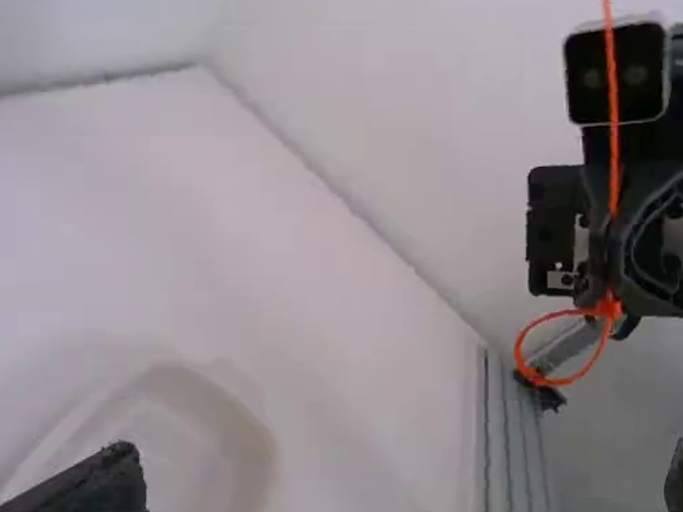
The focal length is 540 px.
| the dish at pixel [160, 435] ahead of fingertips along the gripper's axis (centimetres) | 23.8 |
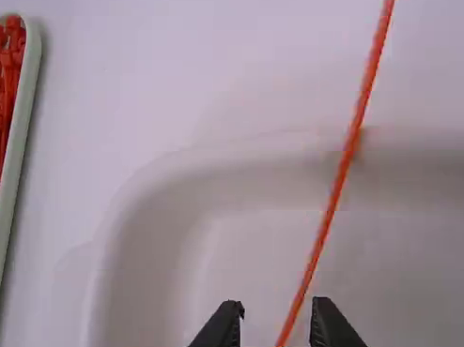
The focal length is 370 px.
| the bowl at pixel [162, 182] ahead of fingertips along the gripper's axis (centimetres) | 6.7 |
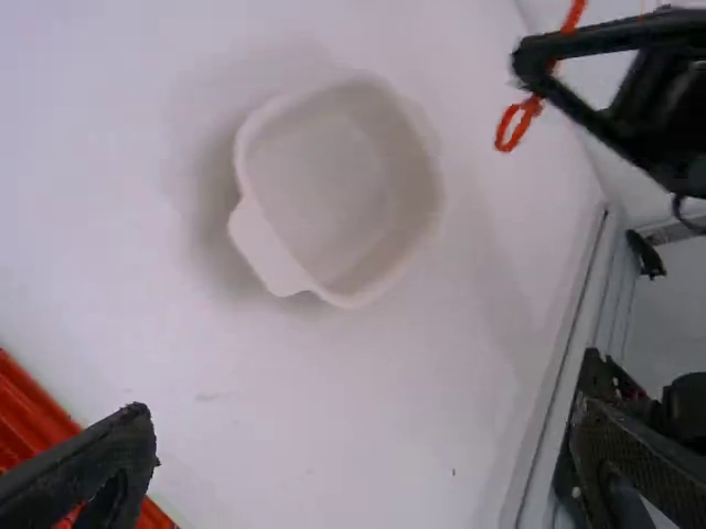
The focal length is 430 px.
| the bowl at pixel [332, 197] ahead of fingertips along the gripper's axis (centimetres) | 26.2 |
